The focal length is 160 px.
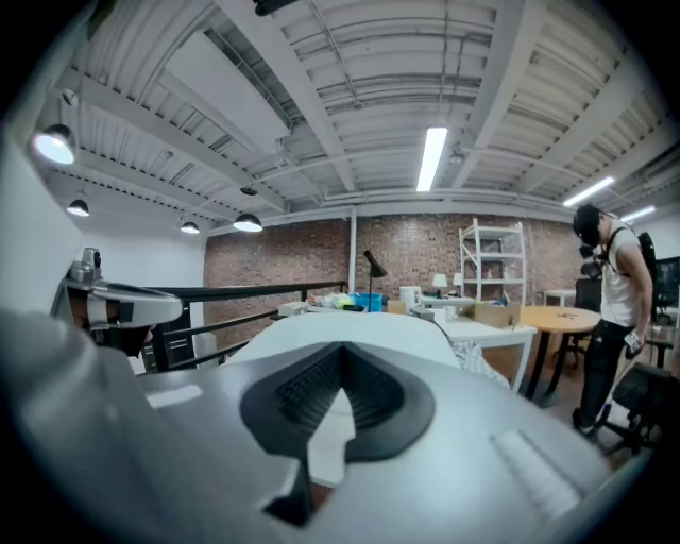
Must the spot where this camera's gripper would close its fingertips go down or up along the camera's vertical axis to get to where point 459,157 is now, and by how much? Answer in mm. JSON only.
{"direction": "up", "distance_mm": 1286}

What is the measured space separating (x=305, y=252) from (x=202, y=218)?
15.522 ft

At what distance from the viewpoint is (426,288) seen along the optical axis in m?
2.803

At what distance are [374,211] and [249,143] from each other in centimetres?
253.3

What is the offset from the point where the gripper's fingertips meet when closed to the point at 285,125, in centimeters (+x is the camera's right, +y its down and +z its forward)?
(-61.8, -158.3, 127.4)

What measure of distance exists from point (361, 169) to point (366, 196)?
1.632 feet

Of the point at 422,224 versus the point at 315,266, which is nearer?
the point at 422,224

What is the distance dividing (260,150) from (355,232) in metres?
2.255

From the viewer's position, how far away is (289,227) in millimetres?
3899

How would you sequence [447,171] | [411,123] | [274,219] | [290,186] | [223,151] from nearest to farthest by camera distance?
[411,123] → [223,151] → [447,171] → [290,186] → [274,219]

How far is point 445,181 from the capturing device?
2.461m

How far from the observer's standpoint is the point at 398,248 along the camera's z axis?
3.042 m

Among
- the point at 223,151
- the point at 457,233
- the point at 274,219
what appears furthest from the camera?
the point at 274,219

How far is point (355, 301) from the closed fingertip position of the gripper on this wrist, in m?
1.087

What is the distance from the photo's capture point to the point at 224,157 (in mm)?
2077

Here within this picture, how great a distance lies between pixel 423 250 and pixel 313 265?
2.326 meters

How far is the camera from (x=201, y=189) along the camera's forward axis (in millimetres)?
2966

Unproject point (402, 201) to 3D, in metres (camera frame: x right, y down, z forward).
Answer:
(1.243, -1.314, 3.080)

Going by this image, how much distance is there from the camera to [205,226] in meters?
4.959

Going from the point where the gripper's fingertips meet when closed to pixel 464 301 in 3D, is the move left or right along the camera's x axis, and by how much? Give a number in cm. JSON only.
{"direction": "right", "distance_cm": 177.0}

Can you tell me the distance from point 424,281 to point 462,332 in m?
2.252

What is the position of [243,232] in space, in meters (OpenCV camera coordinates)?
(-3.036, -1.008, 4.453)

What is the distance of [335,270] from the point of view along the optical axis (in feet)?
11.202

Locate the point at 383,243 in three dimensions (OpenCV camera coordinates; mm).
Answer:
(822, -421, 3146)

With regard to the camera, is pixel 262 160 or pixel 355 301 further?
pixel 262 160

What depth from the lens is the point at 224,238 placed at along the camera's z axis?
187.62 inches

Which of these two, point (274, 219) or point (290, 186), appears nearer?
point (290, 186)
